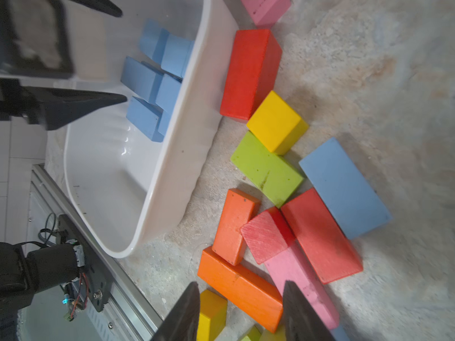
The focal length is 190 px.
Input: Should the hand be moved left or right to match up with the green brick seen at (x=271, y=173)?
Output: right
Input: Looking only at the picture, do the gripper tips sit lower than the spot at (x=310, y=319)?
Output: no
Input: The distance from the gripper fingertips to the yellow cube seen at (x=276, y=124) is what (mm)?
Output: 100 mm
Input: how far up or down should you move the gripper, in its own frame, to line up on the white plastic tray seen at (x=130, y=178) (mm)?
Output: down by 29 mm
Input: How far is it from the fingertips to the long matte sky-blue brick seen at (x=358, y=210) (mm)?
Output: 89 mm
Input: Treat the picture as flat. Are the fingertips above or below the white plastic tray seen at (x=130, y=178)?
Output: below
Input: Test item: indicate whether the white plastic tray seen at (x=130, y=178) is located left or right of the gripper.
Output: left
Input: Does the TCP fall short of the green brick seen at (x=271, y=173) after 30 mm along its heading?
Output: yes
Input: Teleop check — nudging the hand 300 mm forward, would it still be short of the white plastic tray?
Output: no
